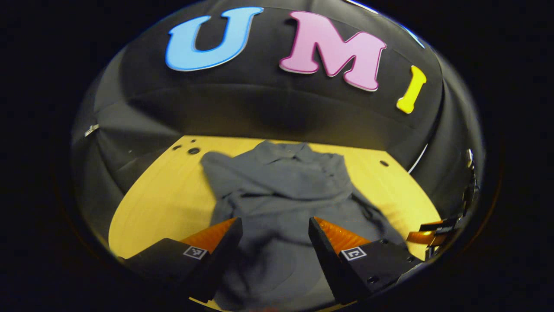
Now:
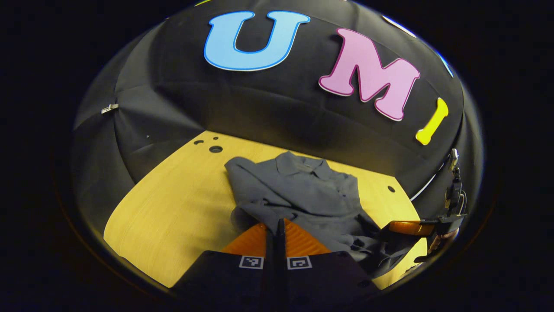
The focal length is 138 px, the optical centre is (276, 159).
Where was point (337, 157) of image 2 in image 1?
[320, 138]
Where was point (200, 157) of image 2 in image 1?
[179, 161]
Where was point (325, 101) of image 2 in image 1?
[292, 82]
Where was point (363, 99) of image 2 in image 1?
[331, 74]
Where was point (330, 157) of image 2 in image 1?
[312, 140]
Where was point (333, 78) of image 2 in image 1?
[294, 58]
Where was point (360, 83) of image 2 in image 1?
[324, 59]
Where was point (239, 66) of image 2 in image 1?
[201, 64]
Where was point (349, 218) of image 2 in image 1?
[343, 199]
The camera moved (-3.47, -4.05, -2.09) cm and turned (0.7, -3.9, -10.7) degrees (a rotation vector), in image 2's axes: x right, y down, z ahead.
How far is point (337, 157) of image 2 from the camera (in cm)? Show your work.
In image 1: (320, 138)
Lens distortion: small
Without the rotation = (320, 138) rotated by (-0.7, 3.9, 10.7) degrees = (334, 149)
Shift in y = 149 - 157 = -8 px, too small to triangulate
Depth ~ 54.2 cm
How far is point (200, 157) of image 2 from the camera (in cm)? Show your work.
In image 1: (179, 161)
Lens distortion: too large to triangulate
Depth ~ 43.6 cm
